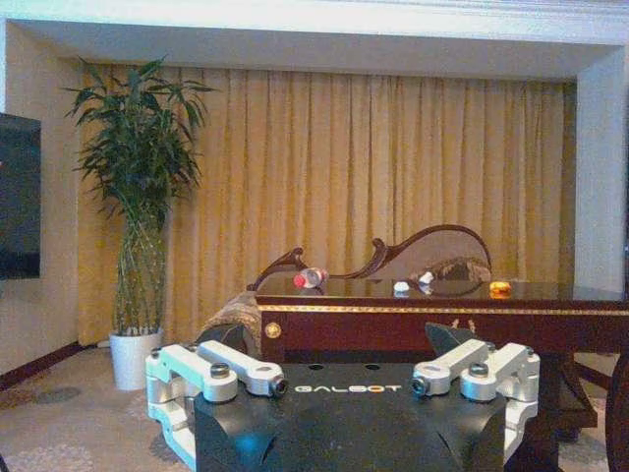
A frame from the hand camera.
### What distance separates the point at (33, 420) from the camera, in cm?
200.5

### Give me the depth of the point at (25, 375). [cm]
254.1

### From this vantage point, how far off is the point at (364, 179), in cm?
319.7

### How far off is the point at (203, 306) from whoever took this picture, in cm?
320.2

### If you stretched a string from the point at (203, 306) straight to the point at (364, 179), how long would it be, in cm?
169.0

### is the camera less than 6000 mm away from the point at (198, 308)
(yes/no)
Yes.

